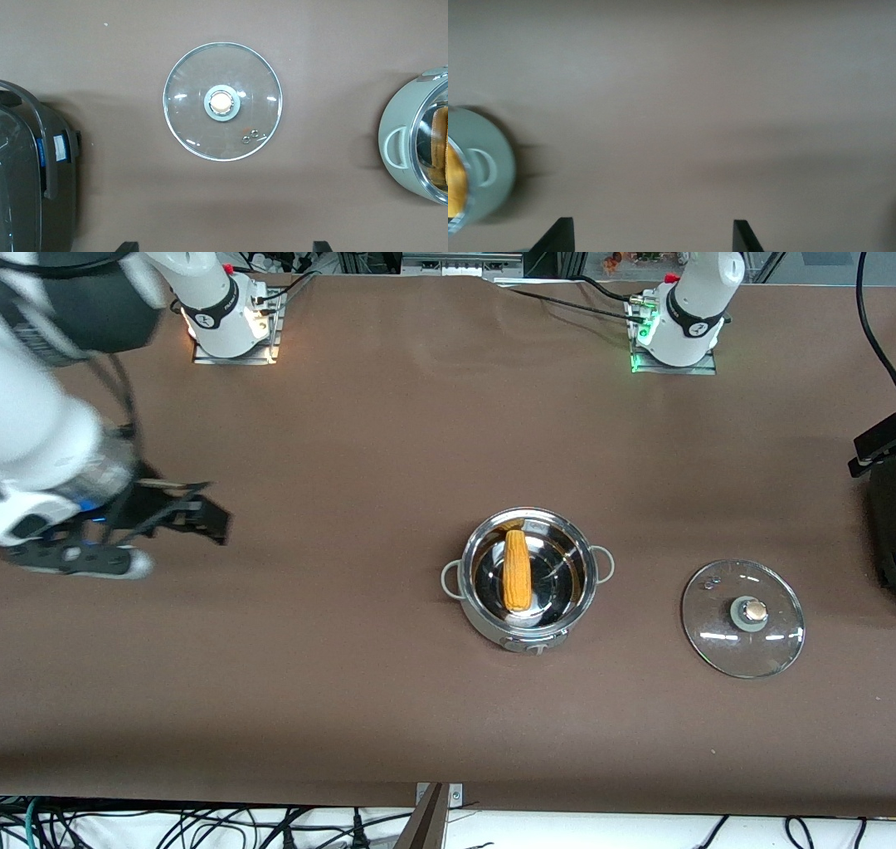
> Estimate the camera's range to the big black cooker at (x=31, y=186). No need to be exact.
~18 inches
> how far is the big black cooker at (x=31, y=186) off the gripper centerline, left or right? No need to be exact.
13 inches left
